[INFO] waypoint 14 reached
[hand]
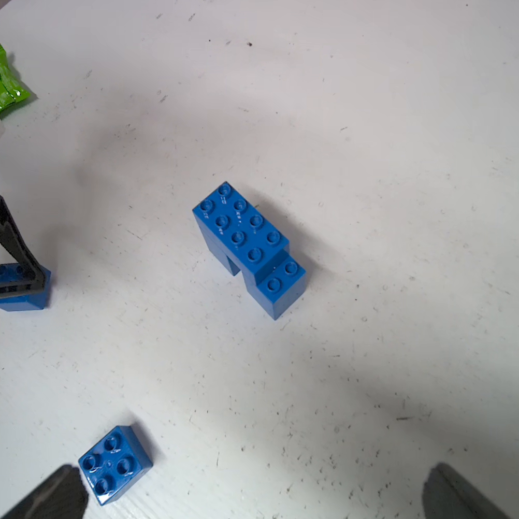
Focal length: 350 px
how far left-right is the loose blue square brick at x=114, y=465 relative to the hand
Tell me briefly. Best guess: 0.090 metres to the left.
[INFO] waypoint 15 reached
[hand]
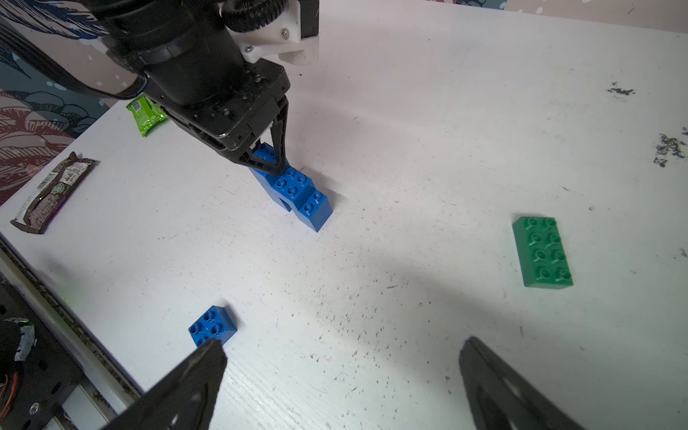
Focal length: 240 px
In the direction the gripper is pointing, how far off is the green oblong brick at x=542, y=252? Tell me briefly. Around 0.128 metres forward.
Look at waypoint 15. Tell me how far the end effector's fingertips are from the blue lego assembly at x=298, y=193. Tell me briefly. Around 0.180 metres to the blue lego assembly at x=298, y=193.
